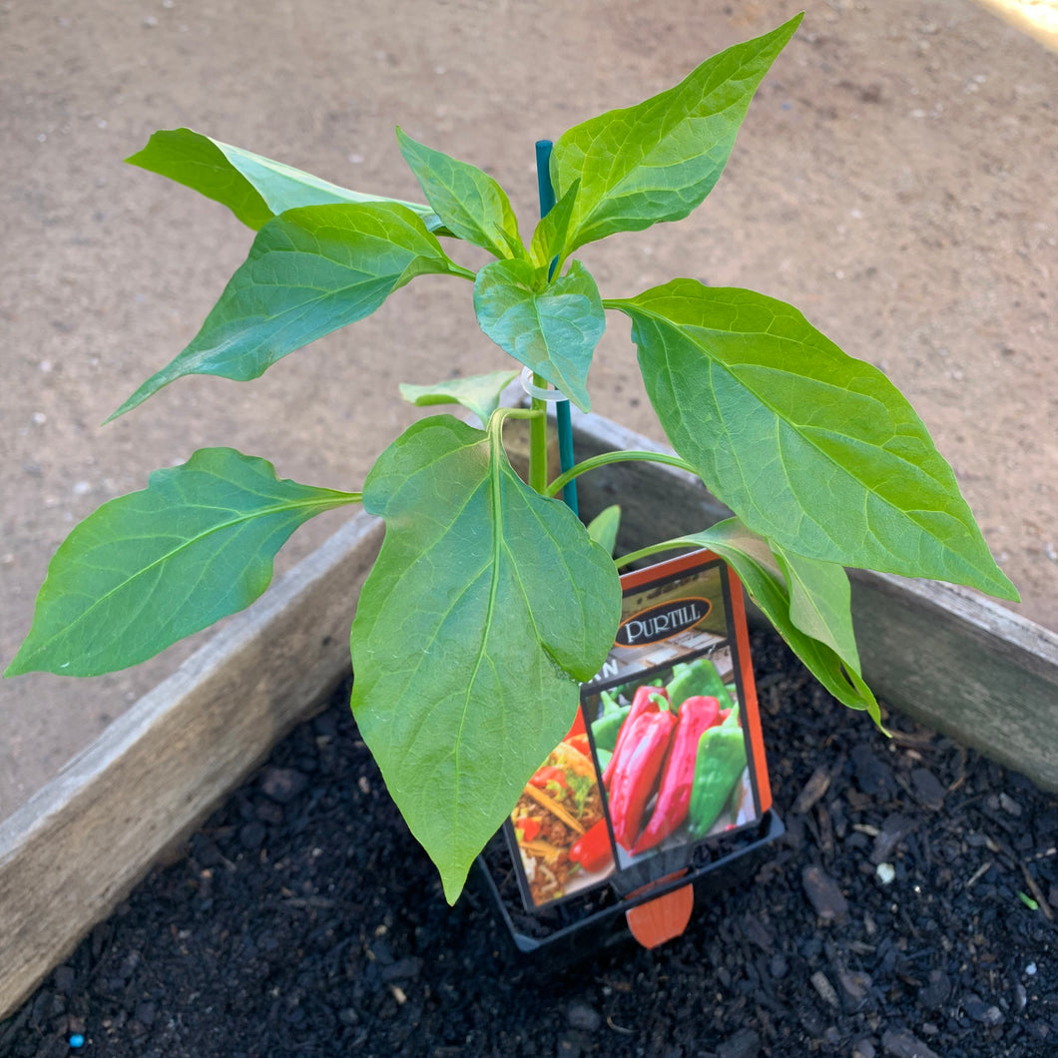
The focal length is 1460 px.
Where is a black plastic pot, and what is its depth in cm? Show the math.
Location: (611, 903)
Edges: (503, 922), (784, 831)
Span in the image = √((784 - 503)² + (922 - 831)²) = 295 px
True span ≈ 10.8 cm
Depth = focal length × true span / span in the image = 1460 × 10.8 / 295 = 53.5 cm
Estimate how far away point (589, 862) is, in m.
0.508
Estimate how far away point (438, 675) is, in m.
0.390
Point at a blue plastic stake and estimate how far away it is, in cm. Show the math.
Location: (562, 403)
Edges: (540, 140), (575, 511)
Span in the image = √((575 - 540)² + (511 - 140)²) = 373 px
True span ≈ 12.5 cm
Depth = focal length × true span / span in the image = 1460 × 12.5 / 373 = 48.9 cm
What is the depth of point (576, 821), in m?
0.504
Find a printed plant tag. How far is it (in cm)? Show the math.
Location: (650, 742)
Edges: (548, 903), (733, 574)
Span in the image = √((733 - 548)² + (903 - 574)²) = 377 px
True span ≈ 13.0 cm
Depth = focal length × true span / span in the image = 1460 × 13.0 / 377 = 50.3 cm
